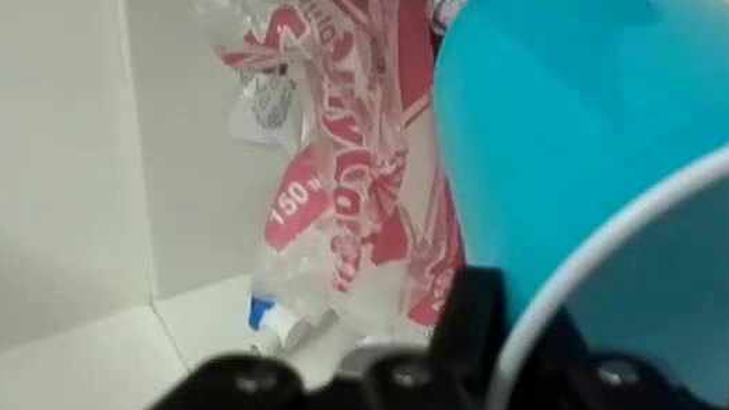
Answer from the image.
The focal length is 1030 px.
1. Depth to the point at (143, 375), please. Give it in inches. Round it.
Looks like 31 inches.
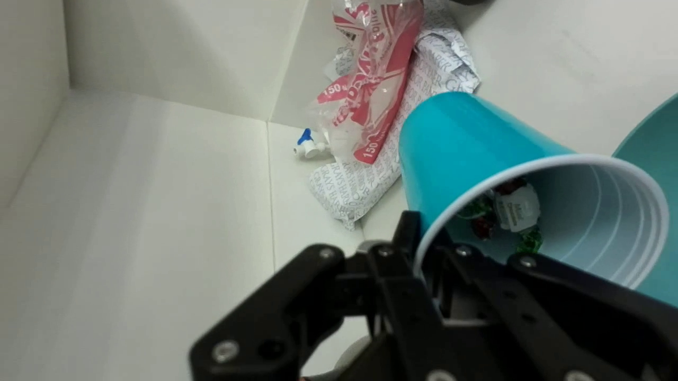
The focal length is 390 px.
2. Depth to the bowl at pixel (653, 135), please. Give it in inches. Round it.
Looks like 9 inches.
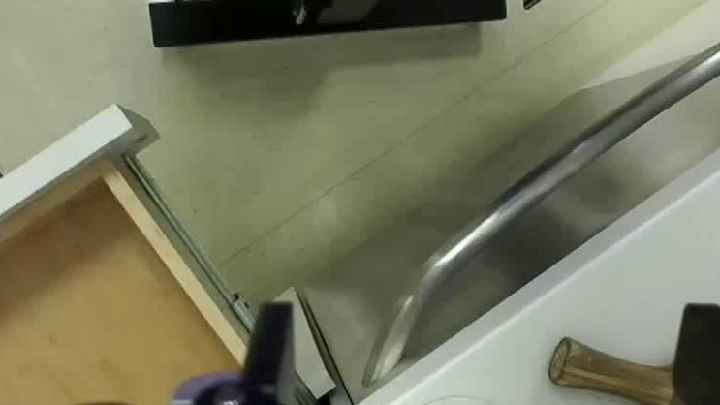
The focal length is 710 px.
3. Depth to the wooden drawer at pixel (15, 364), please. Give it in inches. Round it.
Looks like 23 inches.
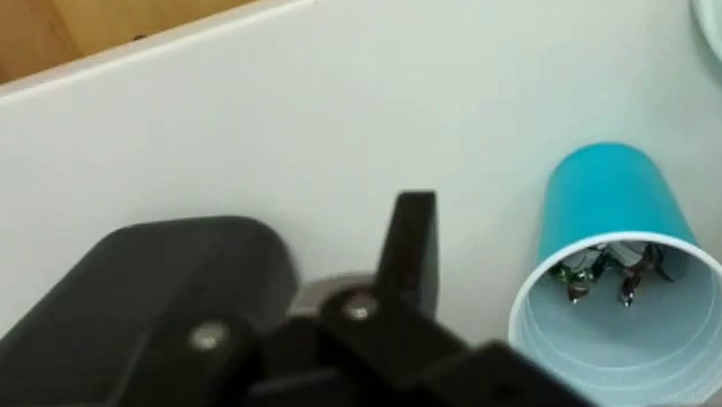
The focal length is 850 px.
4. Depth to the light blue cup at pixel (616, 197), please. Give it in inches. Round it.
Looks like 14 inches.
